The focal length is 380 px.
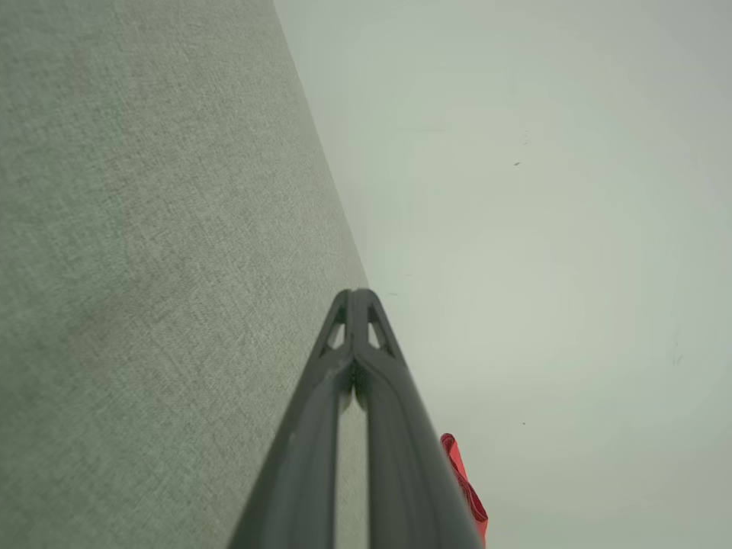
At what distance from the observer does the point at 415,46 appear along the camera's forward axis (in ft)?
1.35

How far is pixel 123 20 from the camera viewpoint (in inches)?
5.47

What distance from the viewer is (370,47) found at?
419 mm

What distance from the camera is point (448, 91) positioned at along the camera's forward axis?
1.405 ft

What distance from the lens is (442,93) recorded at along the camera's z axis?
0.43 meters

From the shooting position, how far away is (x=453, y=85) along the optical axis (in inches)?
16.73
